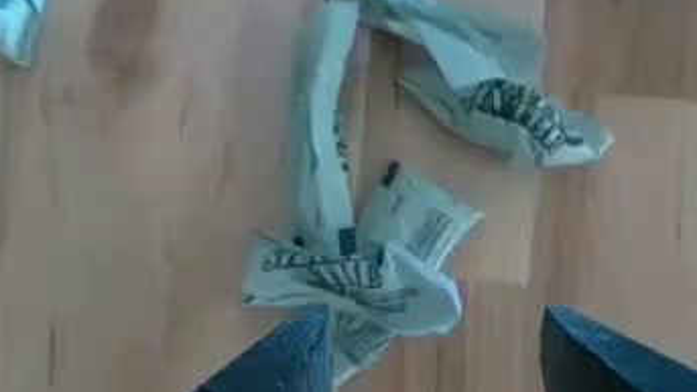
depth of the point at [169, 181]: 0.170 m
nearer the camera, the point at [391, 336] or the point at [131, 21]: The point at [391, 336]
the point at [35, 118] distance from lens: 0.175 m
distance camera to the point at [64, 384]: 0.162 m
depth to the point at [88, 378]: 0.162 m
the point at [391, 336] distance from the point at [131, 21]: 0.107 m
